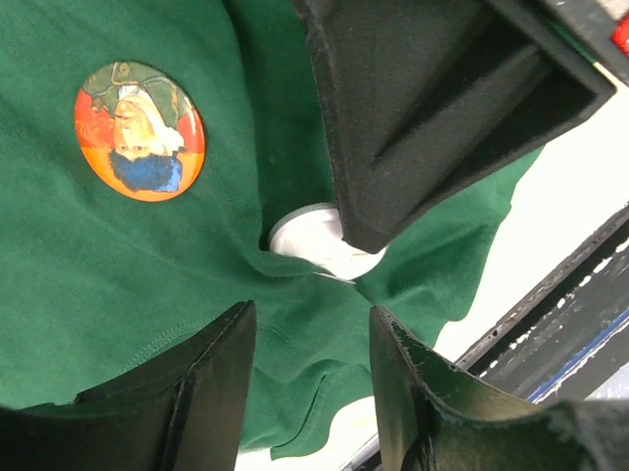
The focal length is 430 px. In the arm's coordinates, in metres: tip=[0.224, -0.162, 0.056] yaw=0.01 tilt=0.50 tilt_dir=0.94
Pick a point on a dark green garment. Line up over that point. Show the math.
Dark green garment: pixel (69, 277)
Going straight down, the gripper lands at: (297, 281)
Gap right in the picture ≈ -0.082 m
Gap up in the picture ≈ 0.005 m
Picture right, in the arm's axes = (cos(yaw), sin(yaw)) = (cos(0.01), sin(0.01)) = (1.000, 0.010)
Picture up, in the arm's axes = (-sin(yaw), cos(yaw)) = (-0.010, 1.000)
Move = gap right · picture right + gap up · picture up = -0.082 · (1.000, 0.010) + 0.005 · (-0.010, 1.000) = (-0.082, 0.004) m
New position = tip + move = (0.224, -0.162) + (-0.082, 0.004) = (0.142, -0.158) m
Length of the move = √((-0.082)² + 0.004²) = 0.082 m
Lined up to begin with (within 0.02 m)? 0.082 ≥ 0.02, so no
